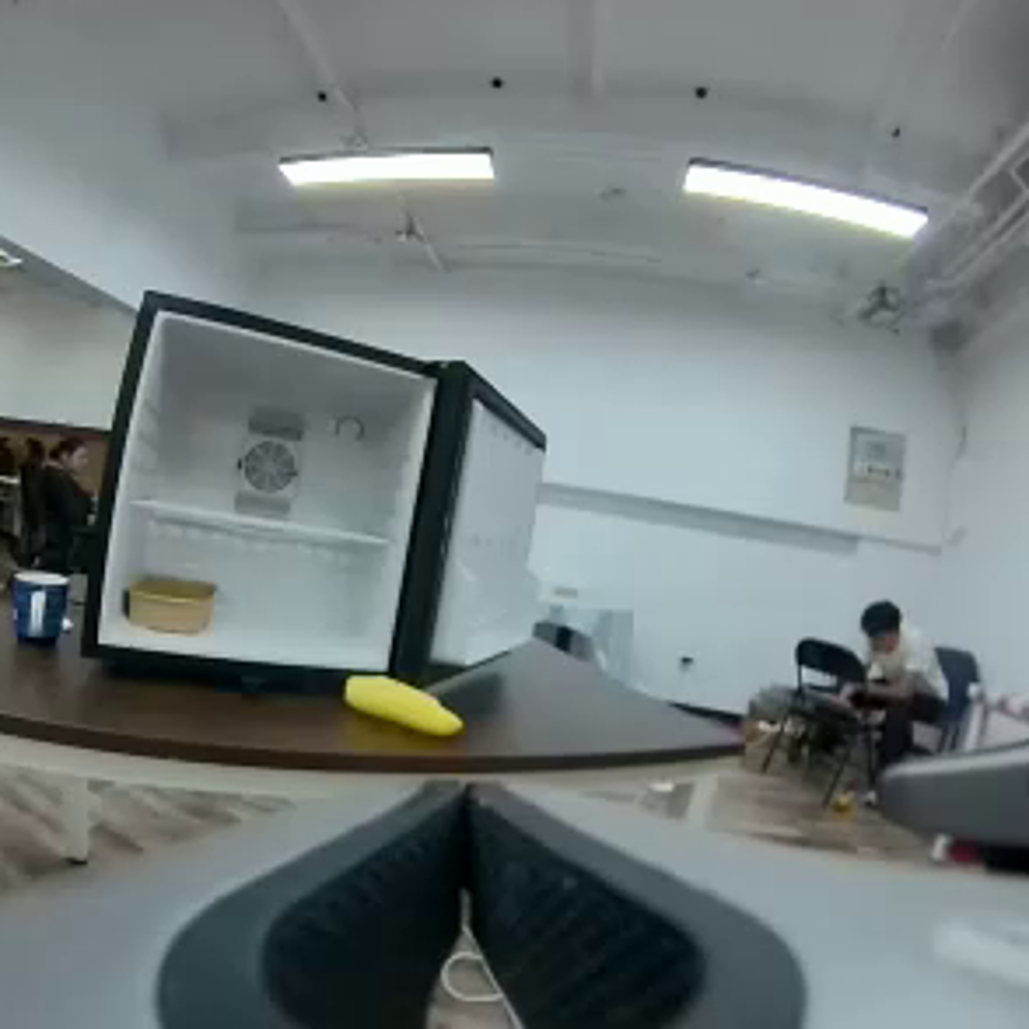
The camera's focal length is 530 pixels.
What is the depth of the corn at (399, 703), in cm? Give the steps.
True size ≈ 16.7 cm
Endpoints: (343, 686), (464, 724)
Apparent size = √((464 - 343)² + (724 - 686)²) = 127 px
Depth = focal length × true size / apparent size = 530 × 16.7 / 127 = 69.7 cm
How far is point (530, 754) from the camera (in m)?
0.64
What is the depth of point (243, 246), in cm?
420.8
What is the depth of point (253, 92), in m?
2.66
